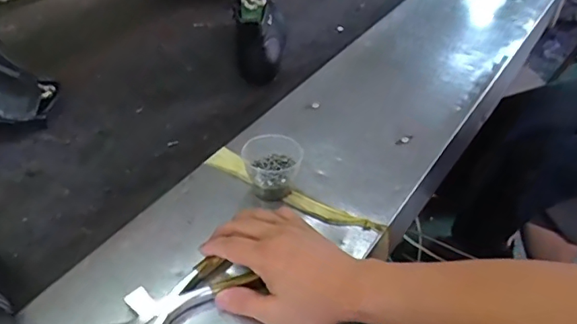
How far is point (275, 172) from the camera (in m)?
0.54
